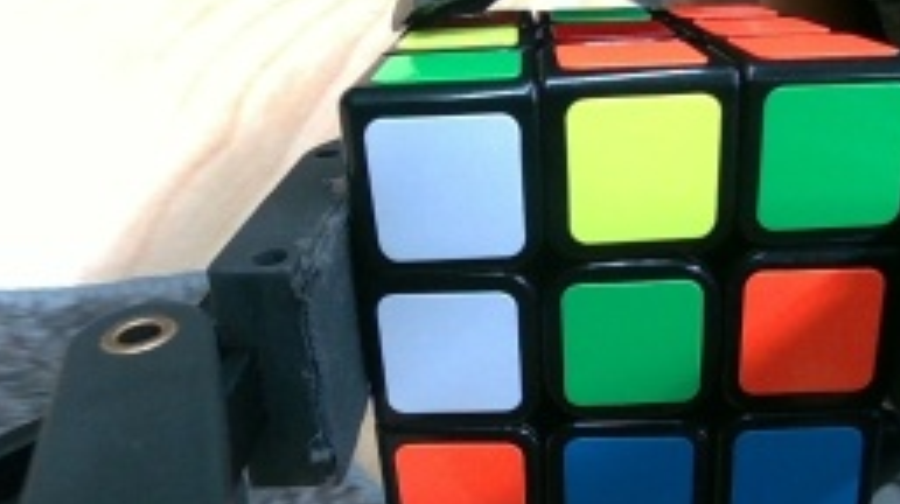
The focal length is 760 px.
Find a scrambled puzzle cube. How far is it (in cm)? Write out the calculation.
Location: (632, 295)
Edge pixels: (358, 276), (894, 276)
Apparent size = 894 - 358 = 536 px
True size: about 6.1 cm
Depth = focal length * true size / apparent size = 760 * 6.1 / 536 = 8.6 cm
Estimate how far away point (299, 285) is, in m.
0.07
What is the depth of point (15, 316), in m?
0.16
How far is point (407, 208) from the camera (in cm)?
8.3
